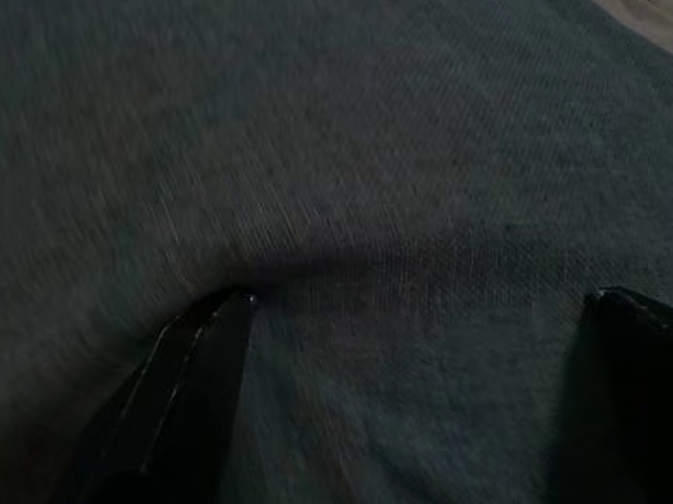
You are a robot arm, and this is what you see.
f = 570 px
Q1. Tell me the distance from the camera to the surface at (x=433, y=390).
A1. 0.100m

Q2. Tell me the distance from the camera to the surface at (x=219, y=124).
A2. 0.102m

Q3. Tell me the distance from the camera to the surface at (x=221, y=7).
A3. 0.113m

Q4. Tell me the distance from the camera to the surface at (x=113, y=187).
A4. 0.101m

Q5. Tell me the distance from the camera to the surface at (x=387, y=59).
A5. 0.112m

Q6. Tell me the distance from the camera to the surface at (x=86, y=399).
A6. 0.096m

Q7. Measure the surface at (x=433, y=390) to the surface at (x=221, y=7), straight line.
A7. 0.083m

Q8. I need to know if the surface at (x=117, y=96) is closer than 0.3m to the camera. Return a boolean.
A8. true

